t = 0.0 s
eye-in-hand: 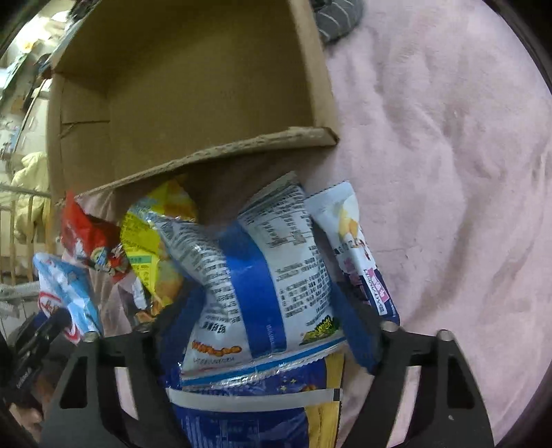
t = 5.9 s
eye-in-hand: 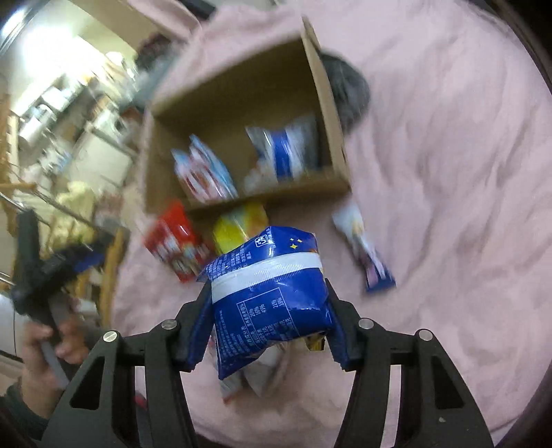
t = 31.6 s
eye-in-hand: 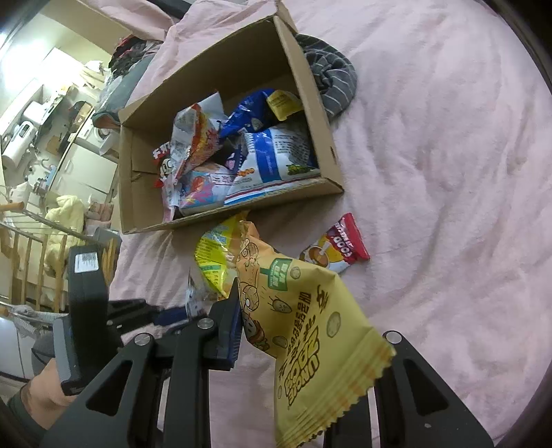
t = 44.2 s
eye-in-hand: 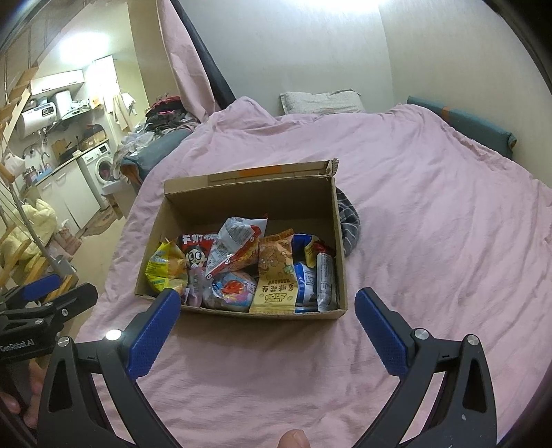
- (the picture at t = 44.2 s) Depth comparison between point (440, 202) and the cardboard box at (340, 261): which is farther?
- My answer is point (440, 202).
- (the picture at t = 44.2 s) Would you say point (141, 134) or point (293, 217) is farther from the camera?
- Farther: point (141, 134)
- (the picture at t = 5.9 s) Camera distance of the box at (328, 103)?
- Looks like 16.8 cm.
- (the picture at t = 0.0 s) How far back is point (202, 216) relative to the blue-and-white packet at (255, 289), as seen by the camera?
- Looks like 7.7 cm.
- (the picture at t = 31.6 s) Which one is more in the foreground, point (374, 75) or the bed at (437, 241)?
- the bed at (437, 241)
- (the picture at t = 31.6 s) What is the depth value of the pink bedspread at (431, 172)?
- 15.6 cm from the camera.
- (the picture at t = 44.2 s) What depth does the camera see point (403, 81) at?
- Estimated at 107.4 cm.
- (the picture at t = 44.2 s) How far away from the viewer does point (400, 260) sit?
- About 30.4 cm.
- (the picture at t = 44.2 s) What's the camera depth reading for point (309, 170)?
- Somewhere near 45.1 cm.
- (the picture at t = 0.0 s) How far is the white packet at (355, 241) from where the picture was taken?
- About 11.0 cm.
